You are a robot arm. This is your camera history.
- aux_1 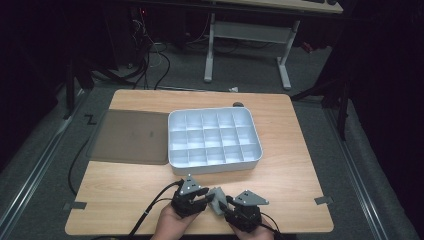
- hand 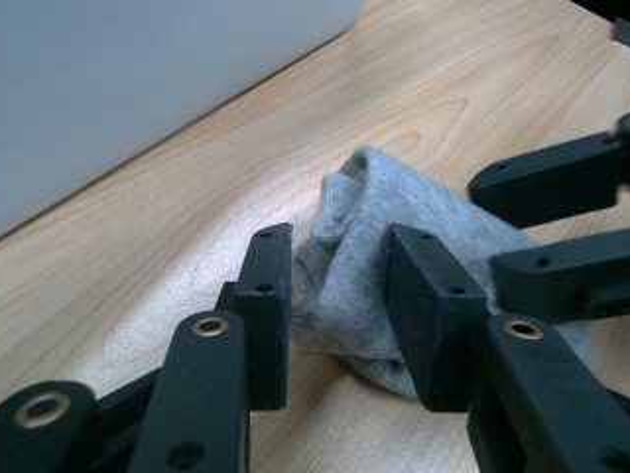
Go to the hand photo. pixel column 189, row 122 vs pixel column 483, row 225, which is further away Pixel column 189, row 122, it's more distant.
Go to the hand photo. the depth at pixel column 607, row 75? I'd say 28.7 cm.
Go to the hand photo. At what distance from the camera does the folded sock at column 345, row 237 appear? Roughly 8.7 cm from the viewpoint.
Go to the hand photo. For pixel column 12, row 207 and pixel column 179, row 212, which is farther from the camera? Pixel column 179, row 212.
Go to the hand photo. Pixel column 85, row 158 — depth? I'd say 12.4 cm.
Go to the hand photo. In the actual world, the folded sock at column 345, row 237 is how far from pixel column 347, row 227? Looks like 0.3 cm.
